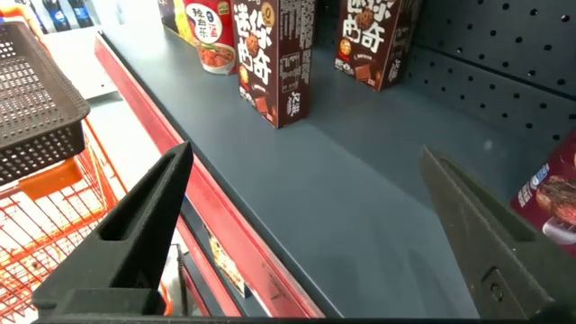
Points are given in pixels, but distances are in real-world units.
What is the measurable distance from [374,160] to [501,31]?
0.588ft

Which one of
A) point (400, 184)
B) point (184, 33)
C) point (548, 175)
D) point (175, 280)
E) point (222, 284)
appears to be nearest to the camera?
point (548, 175)

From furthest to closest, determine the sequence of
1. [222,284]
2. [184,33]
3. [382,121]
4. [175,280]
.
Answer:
[175,280], [222,284], [184,33], [382,121]

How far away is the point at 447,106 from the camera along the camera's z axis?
367mm

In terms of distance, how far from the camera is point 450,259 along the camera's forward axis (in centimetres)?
22.9

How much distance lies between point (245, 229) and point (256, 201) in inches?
1.06

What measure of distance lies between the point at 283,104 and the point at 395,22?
0.160 metres

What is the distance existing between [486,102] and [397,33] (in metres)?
0.127

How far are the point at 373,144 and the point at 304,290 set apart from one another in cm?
17.3

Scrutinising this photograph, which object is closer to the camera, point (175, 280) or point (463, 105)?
point (463, 105)

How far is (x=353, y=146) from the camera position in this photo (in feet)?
1.041

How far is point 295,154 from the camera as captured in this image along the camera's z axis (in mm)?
308

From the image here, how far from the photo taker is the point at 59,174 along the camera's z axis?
45.7cm

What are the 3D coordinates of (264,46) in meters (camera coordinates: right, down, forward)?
(-0.023, -0.114, 0.297)

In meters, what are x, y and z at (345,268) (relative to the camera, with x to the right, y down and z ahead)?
(0.044, 0.083, 0.223)

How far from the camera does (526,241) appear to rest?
0.076m

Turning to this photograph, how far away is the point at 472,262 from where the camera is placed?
0.088 meters

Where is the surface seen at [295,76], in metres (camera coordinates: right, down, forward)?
(0.009, -0.088, 0.316)

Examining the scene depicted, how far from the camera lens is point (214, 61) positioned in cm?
41.0

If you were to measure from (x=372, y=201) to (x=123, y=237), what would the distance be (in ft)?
0.730

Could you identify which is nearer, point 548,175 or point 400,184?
point 548,175

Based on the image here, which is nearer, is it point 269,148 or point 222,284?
point 269,148

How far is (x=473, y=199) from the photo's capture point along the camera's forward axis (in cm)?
9.1
